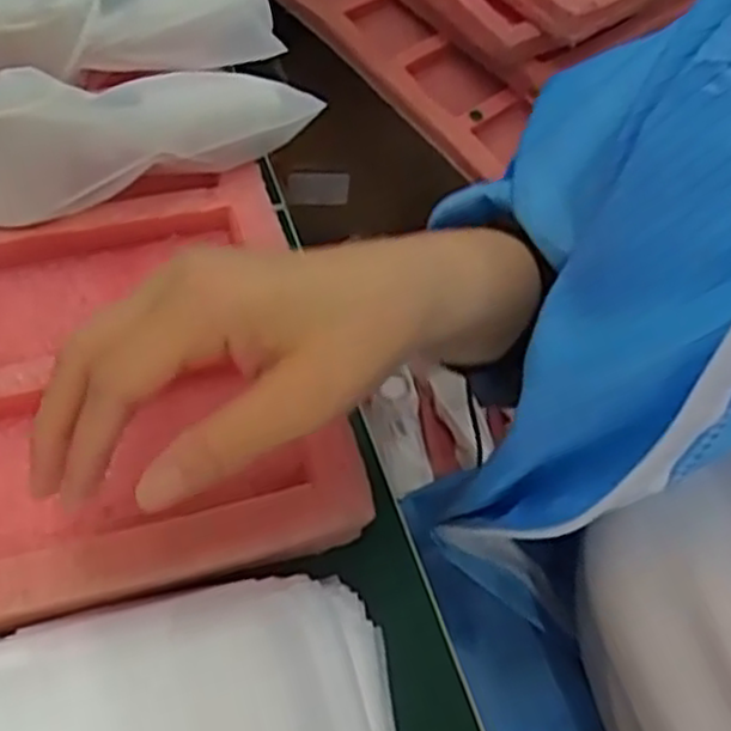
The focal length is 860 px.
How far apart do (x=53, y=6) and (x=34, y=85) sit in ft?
0.22

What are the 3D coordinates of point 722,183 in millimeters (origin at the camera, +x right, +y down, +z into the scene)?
(101, -52, 250)

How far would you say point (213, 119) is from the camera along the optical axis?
0.40 m

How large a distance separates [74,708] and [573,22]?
2.168ft

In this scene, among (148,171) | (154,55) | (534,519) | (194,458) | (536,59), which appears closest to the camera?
(194,458)

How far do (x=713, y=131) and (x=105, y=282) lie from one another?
10.83 inches

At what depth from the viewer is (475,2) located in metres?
0.77

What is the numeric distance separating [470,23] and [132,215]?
0.48 m

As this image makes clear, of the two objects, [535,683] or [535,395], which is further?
[535,683]

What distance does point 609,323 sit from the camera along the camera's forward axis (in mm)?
289

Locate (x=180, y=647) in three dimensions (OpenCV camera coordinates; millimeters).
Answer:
(-66, 99, 309)

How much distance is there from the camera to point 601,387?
0.29 metres

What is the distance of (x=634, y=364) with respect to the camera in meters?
0.28

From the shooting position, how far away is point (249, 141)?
1.333 feet

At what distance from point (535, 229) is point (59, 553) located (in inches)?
8.78

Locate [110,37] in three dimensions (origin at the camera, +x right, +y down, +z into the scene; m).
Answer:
(-0.134, -0.173, 0.435)

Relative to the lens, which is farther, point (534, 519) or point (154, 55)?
point (154, 55)

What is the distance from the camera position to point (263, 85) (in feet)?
1.37

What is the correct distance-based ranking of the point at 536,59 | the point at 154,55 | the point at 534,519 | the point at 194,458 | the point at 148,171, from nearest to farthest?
the point at 194,458
the point at 534,519
the point at 148,171
the point at 154,55
the point at 536,59

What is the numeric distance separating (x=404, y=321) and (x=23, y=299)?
204 mm

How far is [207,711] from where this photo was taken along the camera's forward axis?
12.11 inches

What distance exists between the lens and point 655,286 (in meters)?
0.28
